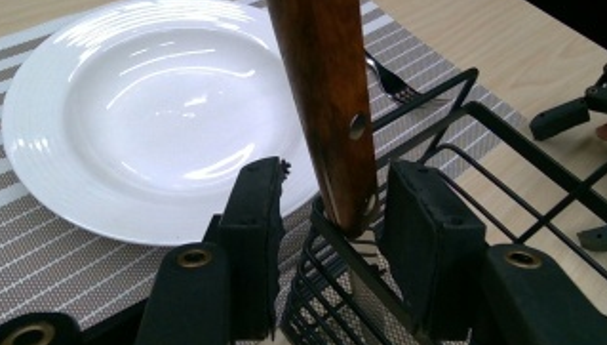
Q: How much more distant than the spot at pixel column 109, row 101 is the spot at pixel column 520, row 29?
A: 13.7 centimeters.
Q: What's the distance to the wooden handle @ column 322, row 79 from the camera position?
A: 6.6 centimeters.
Q: what depth is the spot at pixel column 143, row 168 at
A: 25.7 centimeters.
Q: Give me the difference in range between the spot at pixel column 488, row 153 and the spot at pixel column 0, row 214, the first being farther.
A: 7.9 centimeters.
Q: Find which of the spot at pixel column 442, row 307 and the spot at pixel column 567, row 128 lies farther from the camera.
A: The spot at pixel column 567, row 128.
Q: what is distance between the wooden handle @ column 322, row 79 and the spot at pixel column 567, row 128
A: 31.7 centimeters.
